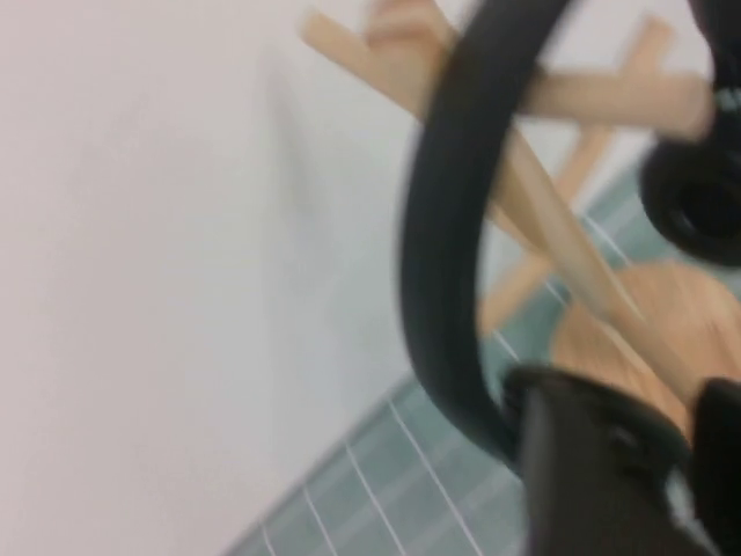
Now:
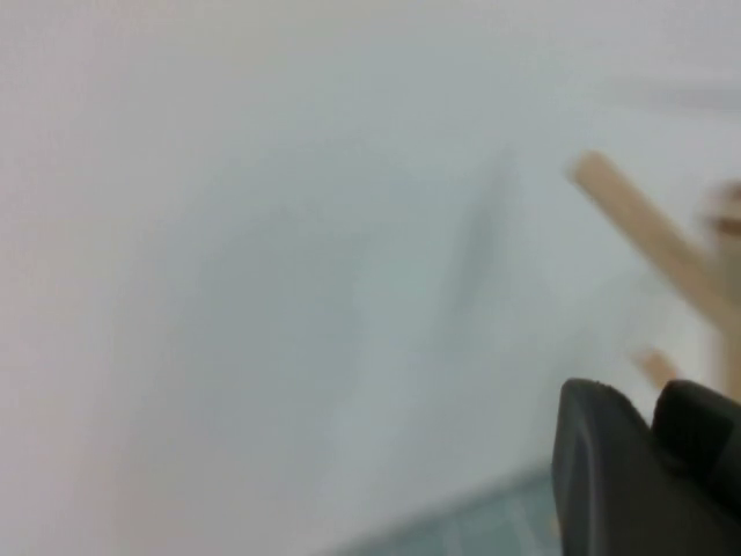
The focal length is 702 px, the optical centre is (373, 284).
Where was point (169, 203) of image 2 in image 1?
[3, 215]
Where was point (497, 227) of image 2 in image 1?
[330, 151]
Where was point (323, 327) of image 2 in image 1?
[203, 289]
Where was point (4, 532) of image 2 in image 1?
out of view
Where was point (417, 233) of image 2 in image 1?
[255, 178]
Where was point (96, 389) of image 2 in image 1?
[9, 406]
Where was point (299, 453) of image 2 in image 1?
[231, 410]
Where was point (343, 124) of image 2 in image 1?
[139, 97]
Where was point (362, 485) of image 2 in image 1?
[306, 423]
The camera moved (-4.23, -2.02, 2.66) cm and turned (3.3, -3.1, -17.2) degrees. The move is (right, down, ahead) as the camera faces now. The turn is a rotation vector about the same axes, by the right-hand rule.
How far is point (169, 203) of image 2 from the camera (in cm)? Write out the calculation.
Same point in image 1: (3, 215)
Lens distortion: small
Without the rotation = (3, 215) rotated by (-3.3, 3.1, 17.2) degrees = (82, 159)
Disparity in x = 82 - 169 = -87 px
Pixels from centre = 82 - 373 = -291 px
Depth = (focal length · move right - pixels from centre · move ahead) / disparity = (702 · (-4.23) - (-291) · 2.66) / (-87) = (-2969.46 - (-774.06)) / (-87) = -2195.4 / (-87) = 25.2 cm
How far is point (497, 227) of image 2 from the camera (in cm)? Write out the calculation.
Same point in image 1: (330, 151)
Lens distortion: small
Without the rotation = (330, 151) rotated by (-3.3, 3.1, 17.2) degrees = (403, 191)
Disparity in x = 403 - 497 = -94 px
Pixels from centre = 403 - 373 = 30 px
Depth = (focal length · move right - pixels from centre · move ahead) / disparity = (702 · (-4.23) - 30 · 2.66) / (-94) = (-2969.46 - 79.8) / (-94) = -3049.26 / (-94) = 32.4 cm
